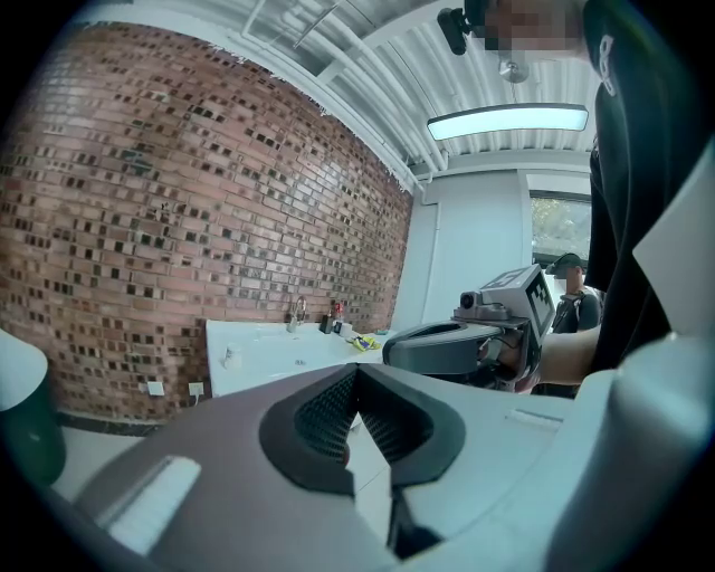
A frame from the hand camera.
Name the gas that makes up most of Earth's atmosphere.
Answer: Nitrogen
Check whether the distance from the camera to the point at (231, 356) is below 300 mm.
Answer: no
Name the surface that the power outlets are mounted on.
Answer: The brick wall
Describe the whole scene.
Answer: A wide fisheye view shows a room with a patterned brick wall, a white sink counter with a faucet, and a pale ceiling with pipes and a long lit lamp. Dark gripper jaws fill the foreground, and a person in dark clothing on the right holds another gripper device with a small camera on it. Another person wearing a cap is visible farther back near a window.
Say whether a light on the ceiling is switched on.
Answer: Yes, it is on.
